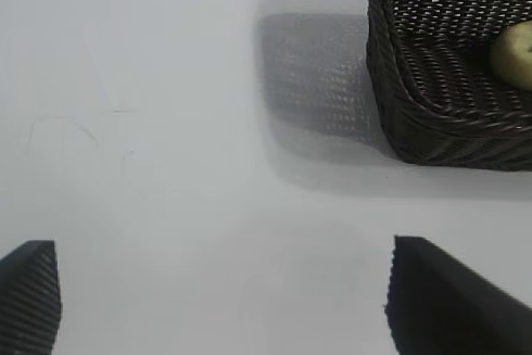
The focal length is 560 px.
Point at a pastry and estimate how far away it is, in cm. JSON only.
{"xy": [529, 54], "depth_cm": 46.6}
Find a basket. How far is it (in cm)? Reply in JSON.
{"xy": [385, 41], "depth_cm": 39.4}
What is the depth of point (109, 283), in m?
0.34
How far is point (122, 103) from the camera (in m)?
0.43
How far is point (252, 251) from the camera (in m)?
0.36
